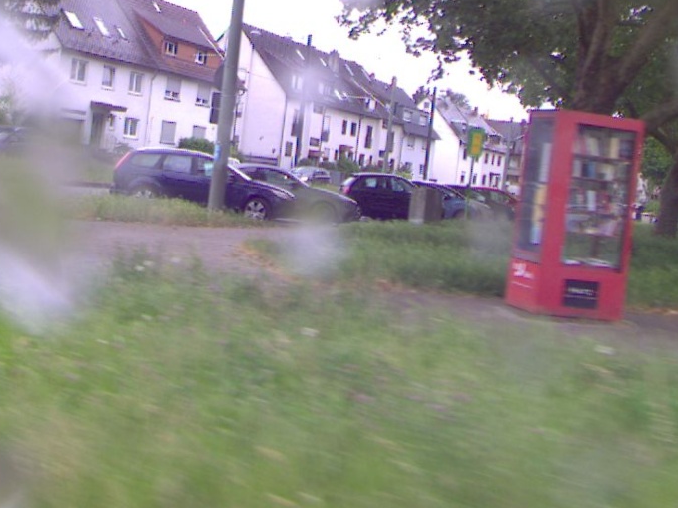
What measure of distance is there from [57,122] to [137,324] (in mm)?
52409

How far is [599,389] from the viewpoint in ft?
19.0

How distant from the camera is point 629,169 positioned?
11.3 m

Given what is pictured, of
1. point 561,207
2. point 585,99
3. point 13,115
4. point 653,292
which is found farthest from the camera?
point 13,115

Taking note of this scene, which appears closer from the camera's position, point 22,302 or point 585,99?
point 22,302

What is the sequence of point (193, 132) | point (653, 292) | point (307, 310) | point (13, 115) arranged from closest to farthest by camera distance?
point (307, 310), point (653, 292), point (13, 115), point (193, 132)

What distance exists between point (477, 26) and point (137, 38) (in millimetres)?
47065

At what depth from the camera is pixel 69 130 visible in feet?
190

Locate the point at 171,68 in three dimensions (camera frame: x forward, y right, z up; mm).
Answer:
(65466, -11494, 12094)

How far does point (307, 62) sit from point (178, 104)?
13.5 metres

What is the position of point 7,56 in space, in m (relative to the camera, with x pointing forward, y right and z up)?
(48.24, -16.88, 9.66)

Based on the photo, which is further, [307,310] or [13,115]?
[13,115]

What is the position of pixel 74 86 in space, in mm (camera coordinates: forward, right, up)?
(57247, -15872, 9660)

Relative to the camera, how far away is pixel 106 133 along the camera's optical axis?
6069 cm

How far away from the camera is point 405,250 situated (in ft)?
49.7

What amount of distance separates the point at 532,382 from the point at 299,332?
1.52 m

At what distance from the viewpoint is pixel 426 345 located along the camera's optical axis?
6.30 meters

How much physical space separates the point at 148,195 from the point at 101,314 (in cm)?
1592

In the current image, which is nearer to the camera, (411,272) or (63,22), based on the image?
(411,272)

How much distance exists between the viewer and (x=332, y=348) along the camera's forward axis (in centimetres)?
617

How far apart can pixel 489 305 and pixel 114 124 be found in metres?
52.9

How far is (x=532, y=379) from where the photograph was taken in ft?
19.3

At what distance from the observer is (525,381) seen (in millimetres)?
5861
